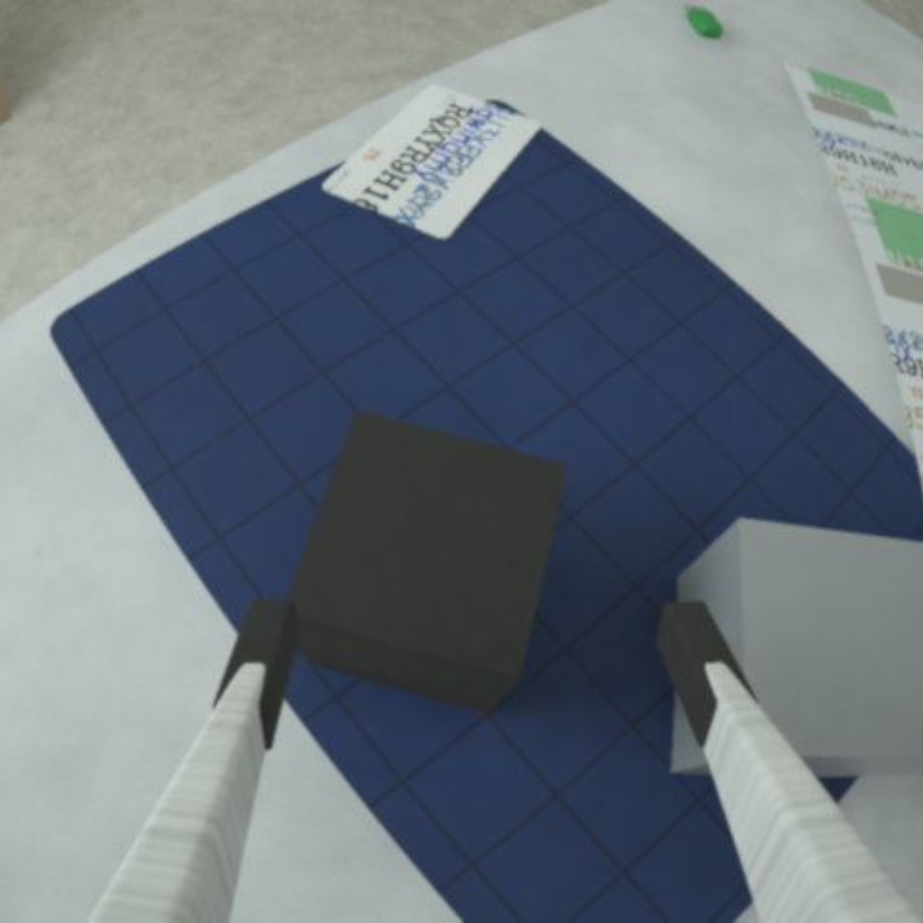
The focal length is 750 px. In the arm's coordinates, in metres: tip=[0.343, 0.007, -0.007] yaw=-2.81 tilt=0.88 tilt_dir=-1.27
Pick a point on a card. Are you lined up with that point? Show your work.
Card: pixel (433, 160)
Where the gripper would land, going straight down: (468, 654)
Offset right in the image: about -0.004 m
Offset up in the image: about 0.200 m
Image right, in the arm's axes = (cos(yaw), sin(yaw)) = (cos(-2.81), sin(-2.81)) = (-0.946, -0.326)
Image up, in the arm's axes = (-sin(yaw), cos(yaw)) = (0.326, -0.946)
Move = offset right * image right + offset up * image up = -0.004 * (-0.946, -0.326) + 0.200 * (0.326, -0.946) = (0.069, -0.188) m
Target = tip + move = (0.343, 0.007) + (0.069, -0.188) = (0.412, -0.181) m
Distance to move = sqrt(0.069^2 + (-0.188)^2) = 0.200 m
Lined up (within 0.02 m)? 0.200 >= 0.02, so no
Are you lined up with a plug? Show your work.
Plug: pixel (702, 22)
Where the gripper would land, going straight down: (468, 654)
Offset right in the image: about 0.144 m
Offset up in the image: about 0.342 m
Image right, in the arm's axes = (cos(yaw), sin(yaw)) = (cos(-2.81), sin(-2.81)) = (-0.946, -0.326)
Image up, in the arm's axes = (-sin(yaw), cos(yaw)) = (0.326, -0.946)
Move = offset right * image right + offset up * image up = 0.144 * (-0.946, -0.326) + 0.342 * (0.326, -0.946) = (-0.025, -0.370) m
Target = tip + move = (0.343, 0.007) + (-0.025, -0.370) = (0.318, -0.363) m
Distance to move = sqrt((-0.025)^2 + (-0.370)^2) = 0.371 m
Lined up (within 0.02 m)? 0.371 >= 0.02, so no
